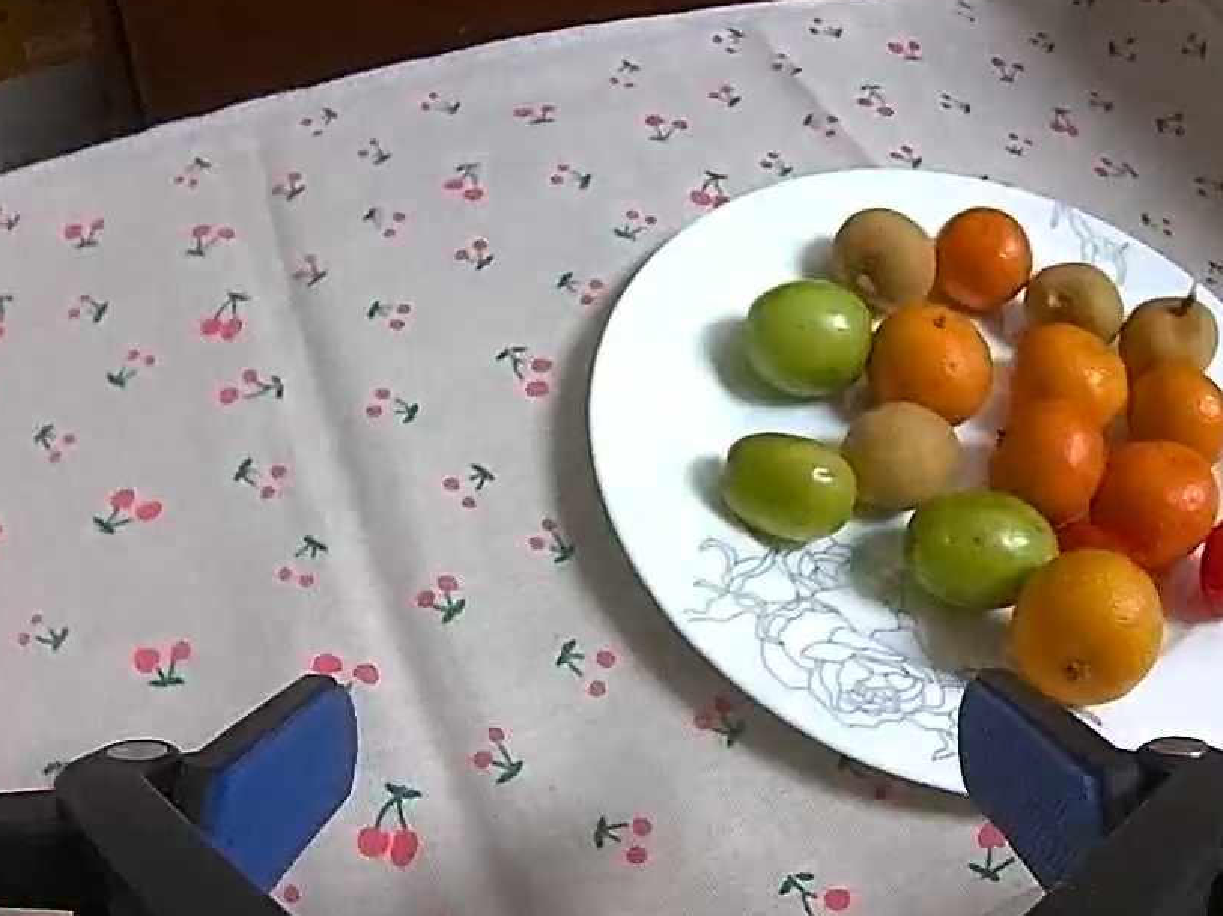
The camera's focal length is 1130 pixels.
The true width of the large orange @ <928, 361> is 1.3 inches.
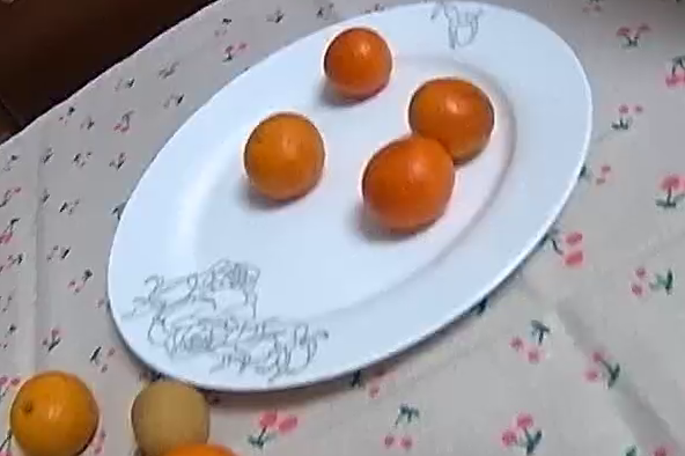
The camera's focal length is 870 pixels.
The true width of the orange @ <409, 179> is 1.2 inches.
